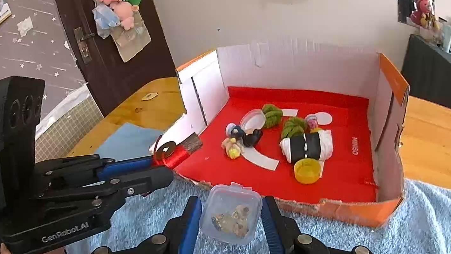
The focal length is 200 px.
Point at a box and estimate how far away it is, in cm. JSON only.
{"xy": [294, 72], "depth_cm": 29.0}
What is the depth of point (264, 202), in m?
0.11
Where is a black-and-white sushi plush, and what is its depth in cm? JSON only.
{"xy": [317, 145], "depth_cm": 21.3}
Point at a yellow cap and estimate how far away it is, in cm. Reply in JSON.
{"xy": [306, 168], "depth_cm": 21.0}
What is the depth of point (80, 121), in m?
0.93
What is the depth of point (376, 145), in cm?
21.0
